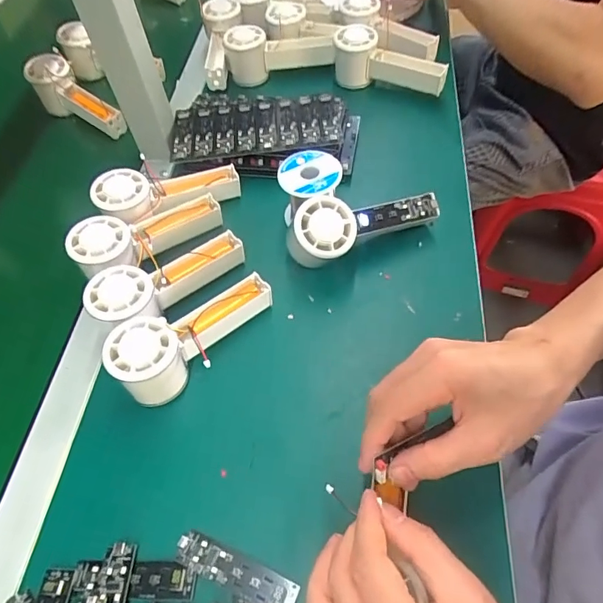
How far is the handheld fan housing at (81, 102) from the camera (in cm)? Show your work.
Endpoints: (30, 58), (117, 140)
Physical size ≈ 16.1 cm
Apparent size = √((117 − 30)² + (140 − 58)²) = 120 px
Focal length ≈ 440 px
Depth = focal length × physical size ÷ apparent size = 440 × 16.1 ÷ 120 = 59.0 cm
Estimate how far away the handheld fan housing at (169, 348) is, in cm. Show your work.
Endpoints: (127, 392), (256, 272)
Physical size ≈ 15.3 cm
Apparent size = √((256 − 127)² + (392 − 272)²) = 176 px
Depth = focal length × physical size ÷ apparent size = 440 × 15.3 ÷ 176 = 38.2 cm
